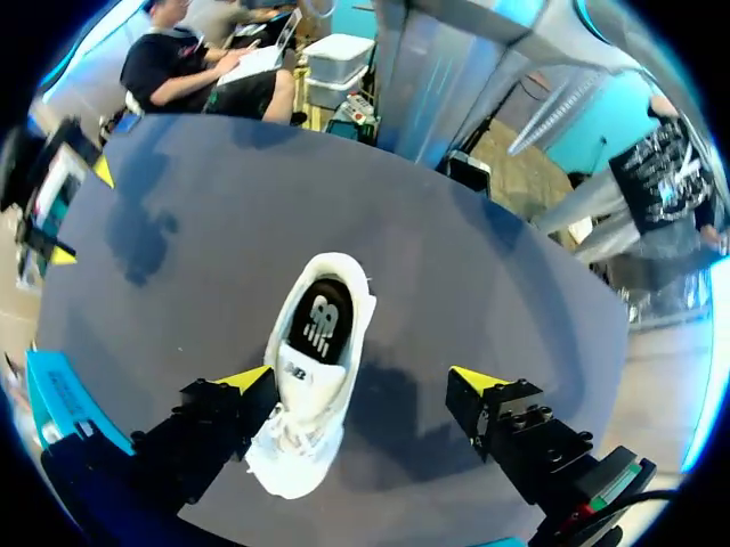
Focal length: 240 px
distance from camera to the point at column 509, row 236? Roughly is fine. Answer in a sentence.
The depth of the point at column 509, row 236 is 349 millimeters.
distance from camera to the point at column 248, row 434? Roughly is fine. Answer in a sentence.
The depth of the point at column 248, row 434 is 71 millimeters.
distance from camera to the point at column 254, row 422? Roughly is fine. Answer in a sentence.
The depth of the point at column 254, row 422 is 77 millimeters.
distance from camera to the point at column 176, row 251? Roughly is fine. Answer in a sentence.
The depth of the point at column 176, row 251 is 280 millimeters.
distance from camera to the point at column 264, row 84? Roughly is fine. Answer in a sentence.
The depth of the point at column 264, row 84 is 654 millimeters.
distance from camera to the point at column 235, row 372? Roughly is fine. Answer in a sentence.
The depth of the point at column 235, row 372 is 257 millimeters.
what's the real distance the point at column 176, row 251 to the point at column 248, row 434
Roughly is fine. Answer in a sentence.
Measured in 3D, the distance from the point at column 176, row 251 to the point at column 248, row 434 is 331 millimeters.
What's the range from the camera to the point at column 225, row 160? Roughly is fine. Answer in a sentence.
In camera coordinates, the point at column 225, row 160 has a depth of 325 millimeters.
